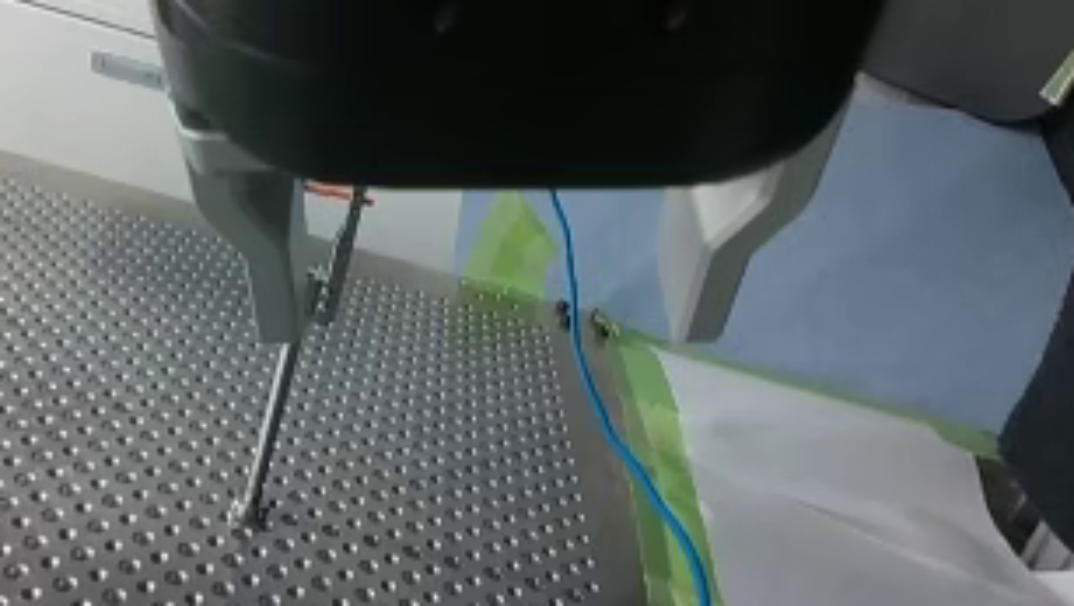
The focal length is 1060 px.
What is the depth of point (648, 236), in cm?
111.8
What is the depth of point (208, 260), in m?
0.763
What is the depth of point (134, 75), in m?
1.294
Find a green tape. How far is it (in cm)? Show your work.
Position in the image: (512, 253)
Edge pixels: (482, 235), (553, 254)
Apparent size = √((553 − 482)² + (254 − 235)²) = 73 px
Real size ≈ 6.4 cm
Distance from the camera = focal length × real size / apparent size = 1060 × 6.4 / 73 = 92.9 cm
